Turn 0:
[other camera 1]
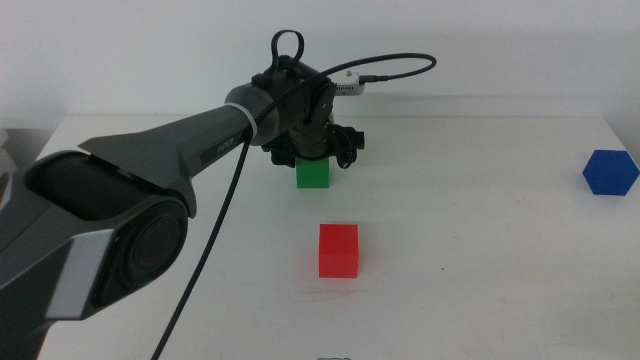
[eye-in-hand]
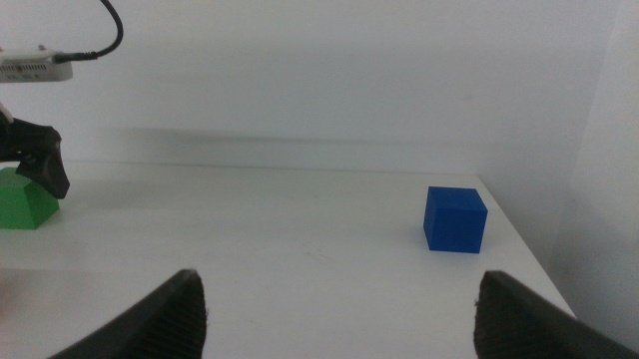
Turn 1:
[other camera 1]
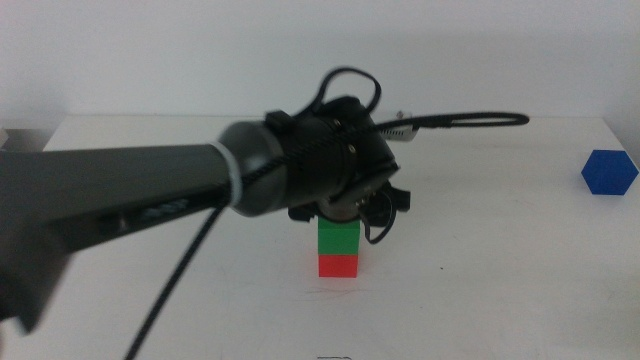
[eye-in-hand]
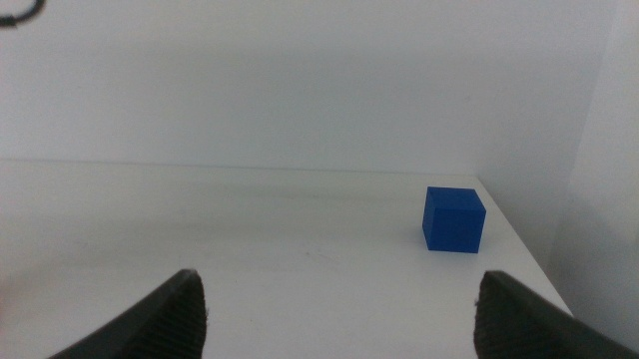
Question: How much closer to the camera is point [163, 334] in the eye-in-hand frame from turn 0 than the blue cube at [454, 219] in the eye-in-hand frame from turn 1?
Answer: 37.7 cm

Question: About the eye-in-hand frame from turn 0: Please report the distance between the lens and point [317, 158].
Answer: Approximately 68.6 cm

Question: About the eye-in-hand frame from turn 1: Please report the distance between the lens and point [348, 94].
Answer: Approximately 64.8 cm

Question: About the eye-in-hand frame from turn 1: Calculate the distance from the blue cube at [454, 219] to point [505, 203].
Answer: Approximately 29.6 cm

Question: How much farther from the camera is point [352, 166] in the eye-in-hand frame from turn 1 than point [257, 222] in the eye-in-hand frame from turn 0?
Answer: 16.7 cm

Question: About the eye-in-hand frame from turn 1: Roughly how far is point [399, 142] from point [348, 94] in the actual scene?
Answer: Approximately 10.7 cm

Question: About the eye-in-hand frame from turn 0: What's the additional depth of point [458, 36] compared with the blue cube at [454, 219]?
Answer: Approximately 14.7 cm

